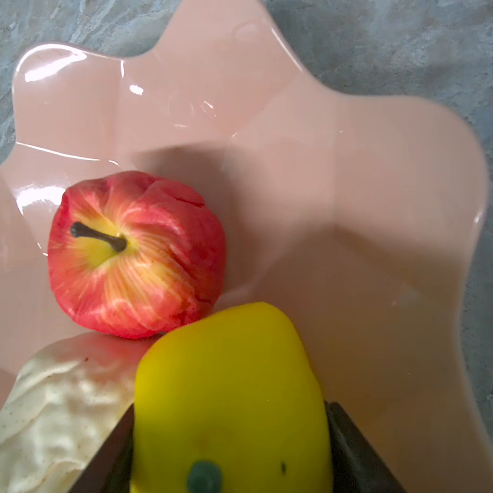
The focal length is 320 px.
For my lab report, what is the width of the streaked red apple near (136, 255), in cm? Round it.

about 7 centimeters

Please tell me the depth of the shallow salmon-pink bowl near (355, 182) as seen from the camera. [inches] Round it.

about 4 inches

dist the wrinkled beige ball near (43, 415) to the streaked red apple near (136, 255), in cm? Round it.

about 6 centimeters

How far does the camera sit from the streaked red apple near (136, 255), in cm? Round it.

about 11 centimeters

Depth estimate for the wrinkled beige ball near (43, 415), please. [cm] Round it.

about 11 centimeters

